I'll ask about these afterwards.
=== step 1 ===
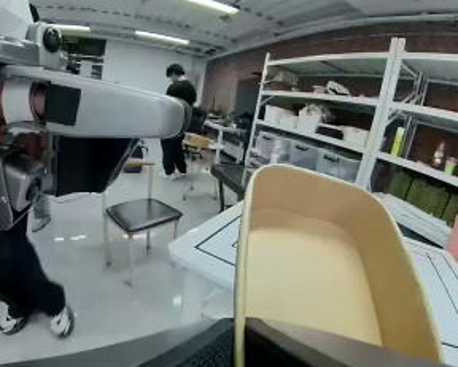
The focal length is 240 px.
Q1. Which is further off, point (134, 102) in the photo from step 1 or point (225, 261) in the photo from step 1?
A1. Point (225, 261) in the photo from step 1

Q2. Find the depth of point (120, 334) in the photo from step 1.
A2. 1146 mm

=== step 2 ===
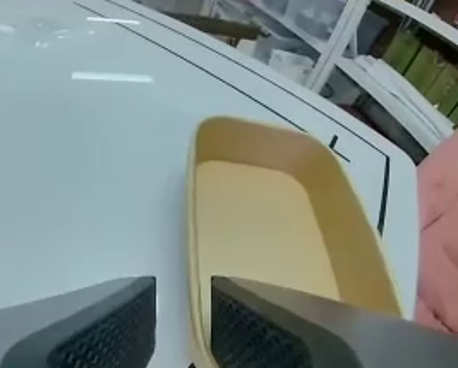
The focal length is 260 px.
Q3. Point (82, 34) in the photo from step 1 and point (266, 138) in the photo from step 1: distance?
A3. 5716 mm

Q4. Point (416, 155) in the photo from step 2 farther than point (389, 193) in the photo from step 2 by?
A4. 1322 mm

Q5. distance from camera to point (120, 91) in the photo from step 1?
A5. 120 mm

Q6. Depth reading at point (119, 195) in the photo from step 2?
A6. 186 mm

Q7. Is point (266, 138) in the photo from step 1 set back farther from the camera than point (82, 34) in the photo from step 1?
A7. Nope

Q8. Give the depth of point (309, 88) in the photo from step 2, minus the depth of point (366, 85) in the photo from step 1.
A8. -973 mm

